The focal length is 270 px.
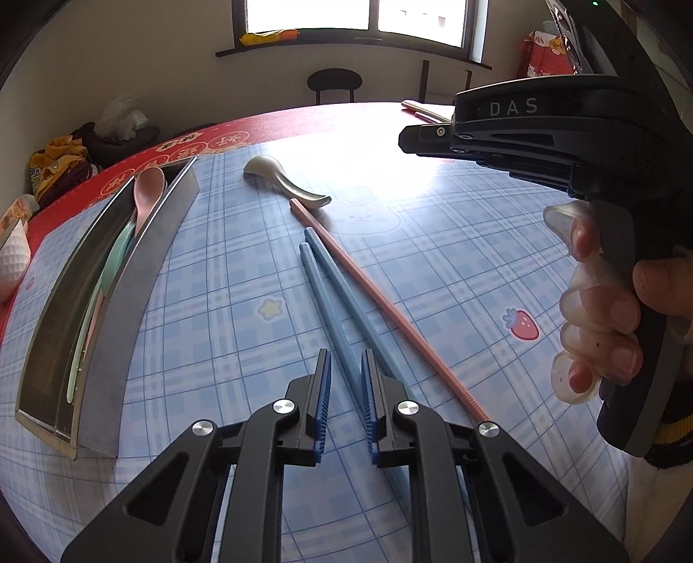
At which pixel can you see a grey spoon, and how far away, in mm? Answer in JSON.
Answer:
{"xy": [282, 180], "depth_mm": 239}

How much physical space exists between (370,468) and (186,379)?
0.354 ft

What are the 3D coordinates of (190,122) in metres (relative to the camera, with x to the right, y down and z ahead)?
(-0.686, -0.735, 0.870)

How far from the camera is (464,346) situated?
14.2 cm

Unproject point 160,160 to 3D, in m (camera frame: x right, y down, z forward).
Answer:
(-0.310, -0.215, 0.333)

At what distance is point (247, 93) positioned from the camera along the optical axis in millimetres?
890

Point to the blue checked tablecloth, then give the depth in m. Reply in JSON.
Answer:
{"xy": [455, 269], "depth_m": 0.179}

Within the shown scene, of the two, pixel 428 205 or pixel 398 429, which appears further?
pixel 428 205

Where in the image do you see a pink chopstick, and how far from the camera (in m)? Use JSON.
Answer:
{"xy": [390, 312], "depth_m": 0.153}

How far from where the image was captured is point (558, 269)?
0.18 metres

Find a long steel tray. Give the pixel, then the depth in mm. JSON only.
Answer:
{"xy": [130, 277], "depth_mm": 132}

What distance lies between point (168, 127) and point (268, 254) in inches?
47.16

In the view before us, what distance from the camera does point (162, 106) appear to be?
0.75 meters

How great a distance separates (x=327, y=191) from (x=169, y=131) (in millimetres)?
1154

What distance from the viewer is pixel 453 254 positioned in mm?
189

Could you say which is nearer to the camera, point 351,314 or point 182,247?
point 351,314

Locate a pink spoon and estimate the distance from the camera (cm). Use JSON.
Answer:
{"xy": [145, 195], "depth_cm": 20.1}

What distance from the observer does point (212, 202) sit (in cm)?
23.3

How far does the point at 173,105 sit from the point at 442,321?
1.30 metres

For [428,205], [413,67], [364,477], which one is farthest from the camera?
[413,67]

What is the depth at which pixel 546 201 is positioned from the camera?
0.26 m

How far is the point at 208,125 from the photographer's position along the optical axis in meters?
0.88
